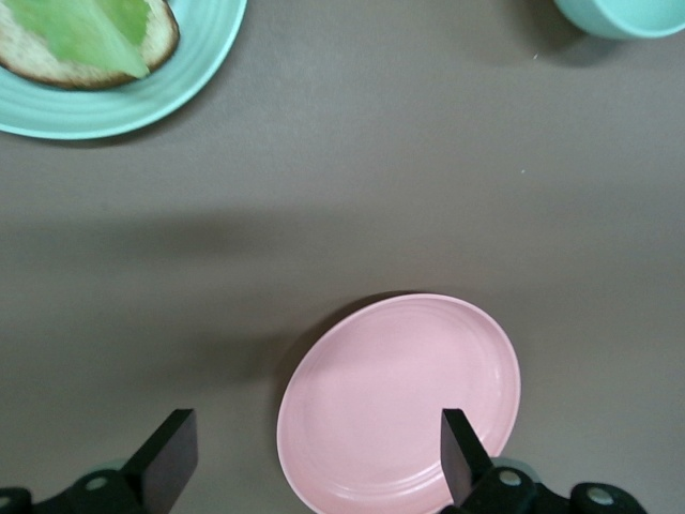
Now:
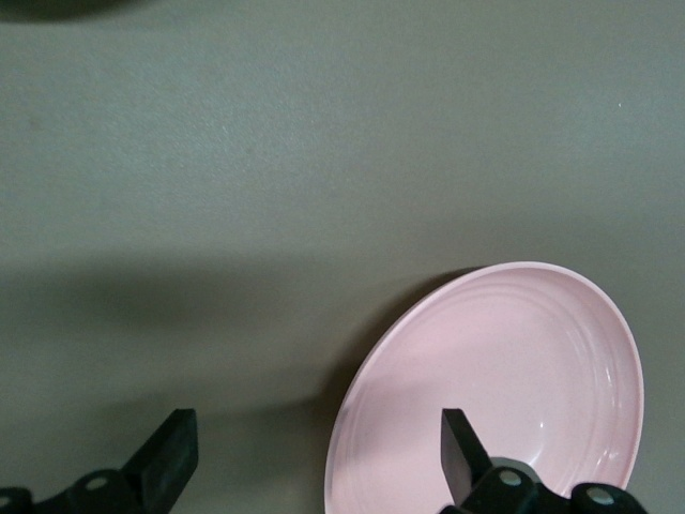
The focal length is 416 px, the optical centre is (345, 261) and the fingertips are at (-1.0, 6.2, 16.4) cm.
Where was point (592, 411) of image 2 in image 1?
[485, 398]
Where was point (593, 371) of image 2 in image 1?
[487, 371]
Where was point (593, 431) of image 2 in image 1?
[484, 410]
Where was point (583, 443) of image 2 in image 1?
[476, 418]
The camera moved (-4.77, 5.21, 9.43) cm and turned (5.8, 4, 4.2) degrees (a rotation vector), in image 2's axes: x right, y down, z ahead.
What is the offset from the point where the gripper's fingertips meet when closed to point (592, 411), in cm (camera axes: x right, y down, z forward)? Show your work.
In image 1: (485, 398)
Lens distortion: small
With the camera's turn undone = (485, 398) rotated by (-5.8, -4, -4.2) degrees = (469, 433)
Shift in x = 469 - 592 = -123 px
Pixels from centre = 469 - 345 = 124 px
Depth = (focal length · move right - pixels from centre · move ahead) / shift = (416 · (-4.77) - 124 · 9.43) / (-123) = (-1984.32 - 1169.32) / (-123) = -3153.64 / (-123) = 25.6 cm
Right of the camera ≈ 15.4 cm
Down from the camera ≈ 9.3 cm
Offset = (right, down, depth) - fingertips = (15.4, 9.3, 25.6) - (-1.0, 6.2, 16.4) = (16.4, 3.1, 9.2) cm
Between the fingers? no
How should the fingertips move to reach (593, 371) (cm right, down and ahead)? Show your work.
In image 1: (487, 371)
Lens distortion: small
With the camera's turn undone = (487, 371) rotated by (-5.8, -4, -4.2) degrees = (468, 405)
Shift in x = 468 - 593 = -125 px
Pixels from centre = 468 - 345 = 123 px
Depth = (focal length · move right - pixels from centre · move ahead) / shift = (416 · (-4.77) - 123 · 9.43) / (-125) = (-1984.32 - 1159.89) / (-125) = -3144.21 / (-125) = 25.2 cm
Right of the camera ≈ 15.2 cm
Down from the camera ≈ 6.7 cm
Offset = (right, down, depth) - fingertips = (15.2, 6.7, 25.2) - (-1.0, 6.2, 16.4) = (16.2, 0.5, 8.8) cm
Between the fingers? no
